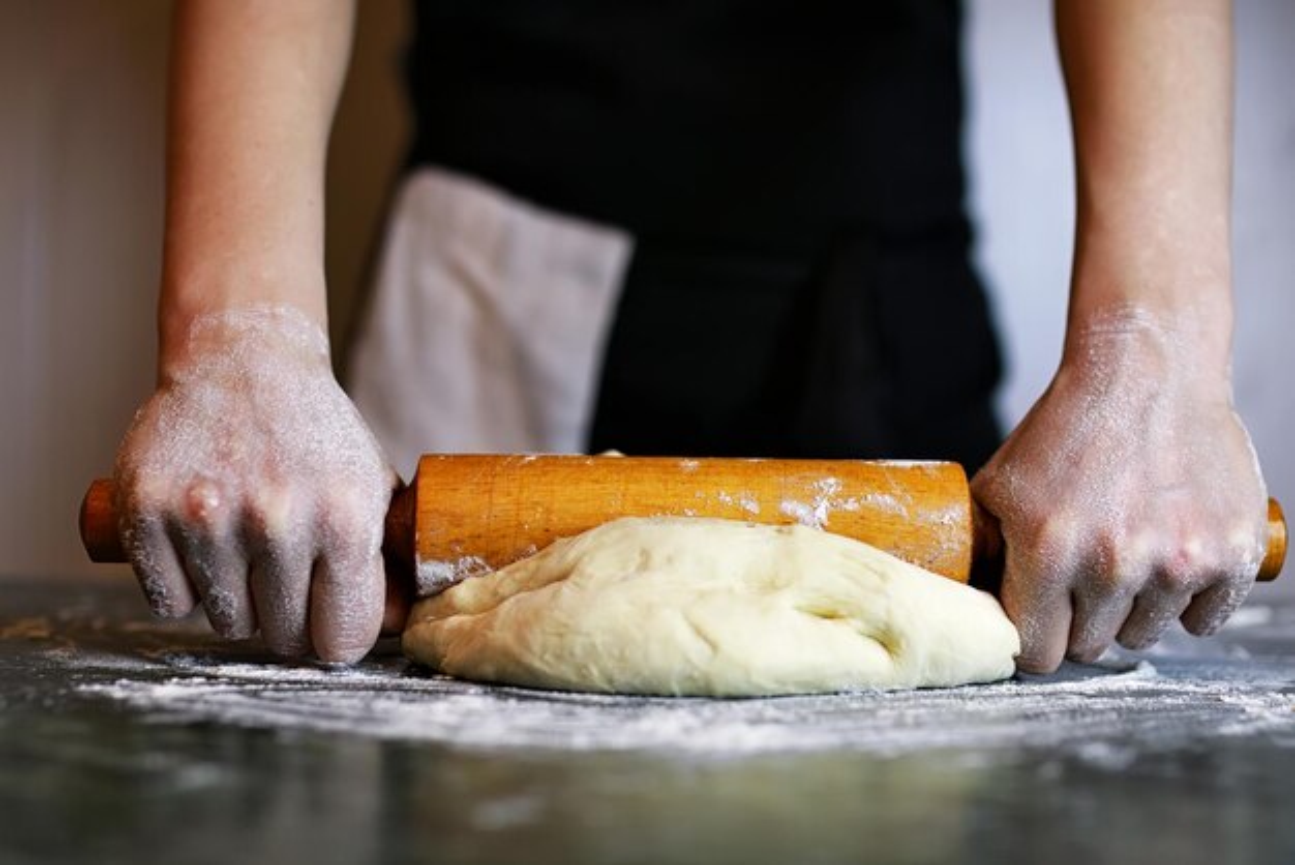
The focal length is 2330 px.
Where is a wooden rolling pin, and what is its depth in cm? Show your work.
Pixel: (611, 489)
Edges: (81, 505), (1281, 514)
Apparent size = √((1281 - 81)² + (514 - 505)²) = 1200 px
Physical size ≈ 41.3 cm
Depth = focal length · physical size / apparent size = 2330 · 41.3 / 1200 = 80.2 cm
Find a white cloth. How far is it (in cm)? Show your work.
Pixel: (485, 321)
Edges: (406, 474), (534, 205)
Apparent size = √((534 - 406)² + (474 - 205)²) = 298 px
Physical size ≈ 15.2 cm
Depth = focal length · physical size / apparent size = 2330 · 15.2 / 298 = 118.8 cm
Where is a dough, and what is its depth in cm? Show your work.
Pixel: (714, 617)
Edges: (412, 613), (1008, 621)
Apparent size = √((1008 - 412)² + (621 - 613)²) = 596 px
Physical size ≈ 19.5 cm
Depth = focal length · physical size / apparent size = 2330 · 19.5 / 596 = 76.2 cm
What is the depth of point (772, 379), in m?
1.110
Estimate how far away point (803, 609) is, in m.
0.764
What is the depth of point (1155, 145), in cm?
85.1
